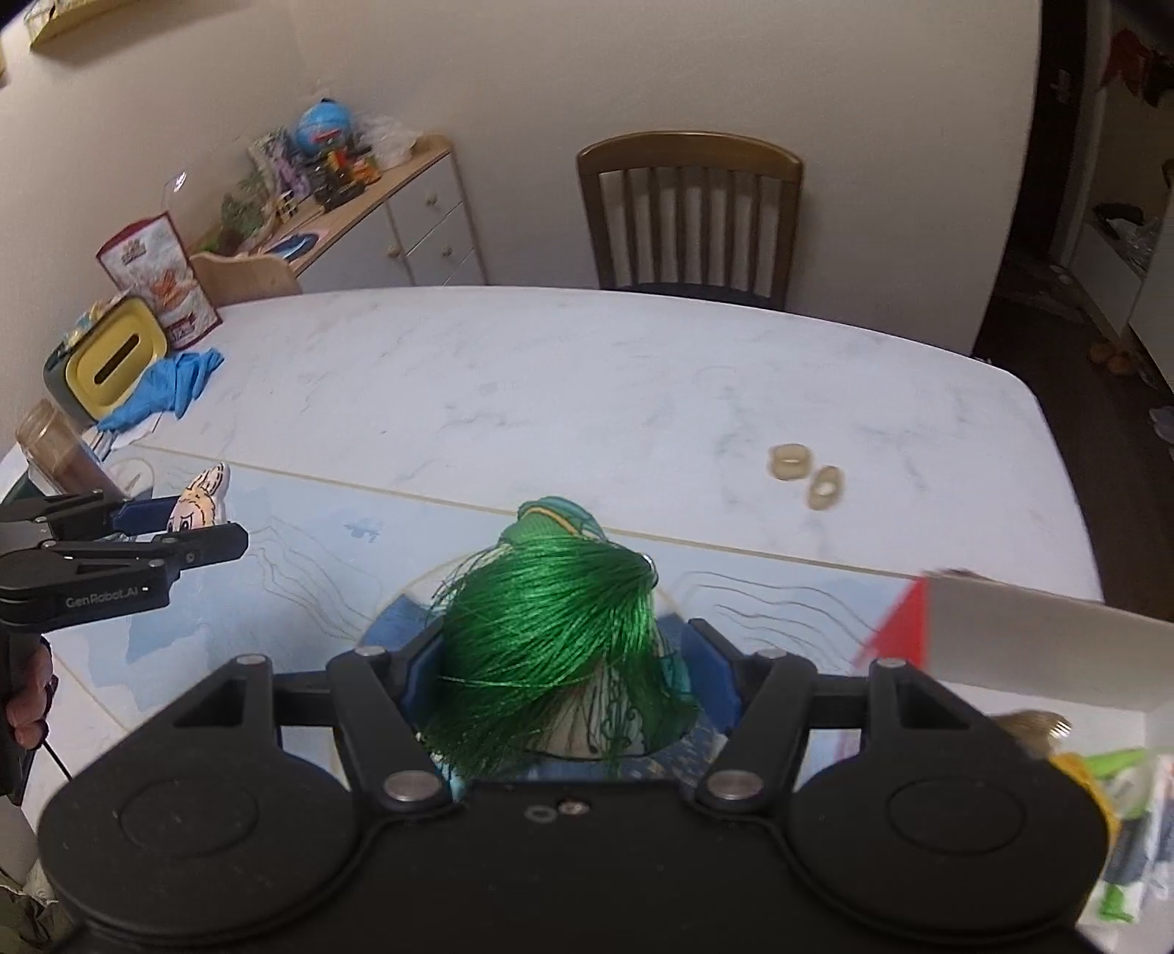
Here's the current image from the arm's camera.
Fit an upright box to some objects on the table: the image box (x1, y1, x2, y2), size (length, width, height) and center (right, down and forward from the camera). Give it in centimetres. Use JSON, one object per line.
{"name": "beige tape roll", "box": [807, 465, 845, 511], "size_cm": [2.6, 1.9, 1.6], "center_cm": [17.5, 0.7, 37.5]}
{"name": "beige tape roll", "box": [768, 443, 812, 481], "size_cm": [2.9, 2.0, 1.6], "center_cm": [15.3, -1.0, 39.3]}

